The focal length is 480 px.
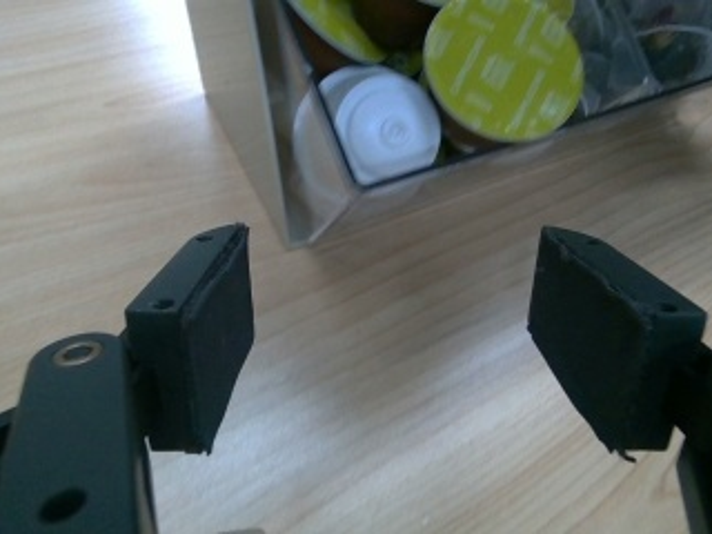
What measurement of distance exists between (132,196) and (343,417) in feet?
0.473

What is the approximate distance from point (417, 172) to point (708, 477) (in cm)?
9.9

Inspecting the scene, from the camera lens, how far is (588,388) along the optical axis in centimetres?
8.9

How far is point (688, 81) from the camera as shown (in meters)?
0.209

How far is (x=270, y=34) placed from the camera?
0.153 m

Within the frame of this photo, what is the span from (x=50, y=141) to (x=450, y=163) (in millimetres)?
214

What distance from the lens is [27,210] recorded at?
0.724 feet

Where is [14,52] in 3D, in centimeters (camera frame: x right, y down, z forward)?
(-20.3, -12.8, 28.8)

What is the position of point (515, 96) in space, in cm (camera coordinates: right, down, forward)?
(5.0, -5.4, 15.1)

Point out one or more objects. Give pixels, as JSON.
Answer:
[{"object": "box", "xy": [243, 112]}]

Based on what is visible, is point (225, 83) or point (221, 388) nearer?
point (221, 388)

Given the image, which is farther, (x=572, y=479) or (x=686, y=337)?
(x=572, y=479)

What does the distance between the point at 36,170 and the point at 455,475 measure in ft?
0.766

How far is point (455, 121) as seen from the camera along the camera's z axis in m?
0.151

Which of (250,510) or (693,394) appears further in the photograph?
(250,510)

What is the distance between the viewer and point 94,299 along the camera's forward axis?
0.647ft

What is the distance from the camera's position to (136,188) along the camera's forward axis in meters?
0.233

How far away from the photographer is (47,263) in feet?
0.673
